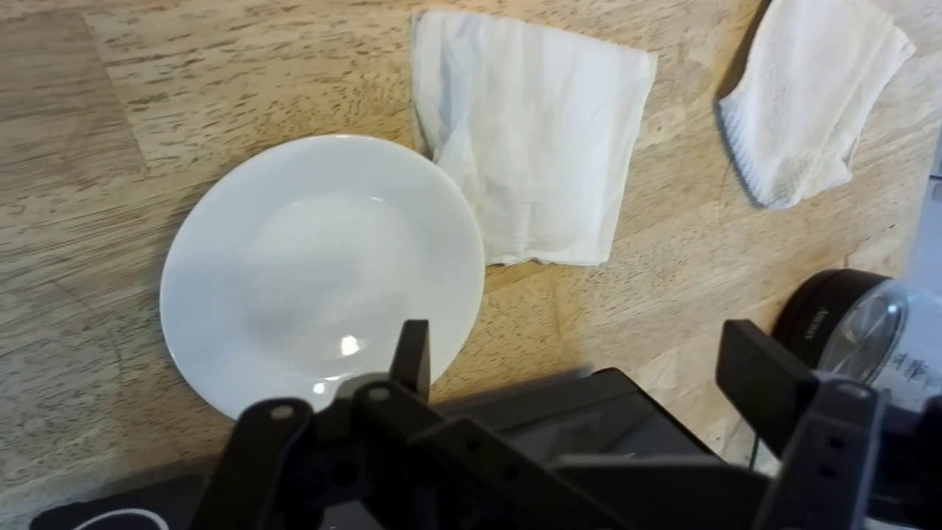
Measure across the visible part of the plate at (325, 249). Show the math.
True span ≈ 16.6 cm
Edge pixels: (160, 313), (477, 230)
Apparent span = √((477 − 160)² + (313 − 230)²) = 328 px
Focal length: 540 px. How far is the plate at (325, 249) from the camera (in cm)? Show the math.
Depth = focal length × true span / apparent span = 540 × 16.6 / 328 = 27.3 cm
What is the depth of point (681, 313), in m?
0.473
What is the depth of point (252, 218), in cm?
26.3
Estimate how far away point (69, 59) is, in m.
0.216
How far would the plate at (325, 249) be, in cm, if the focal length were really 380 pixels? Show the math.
Depth = focal length × true span / apparent span = 380 × 16.6 / 328 = 19.2 cm
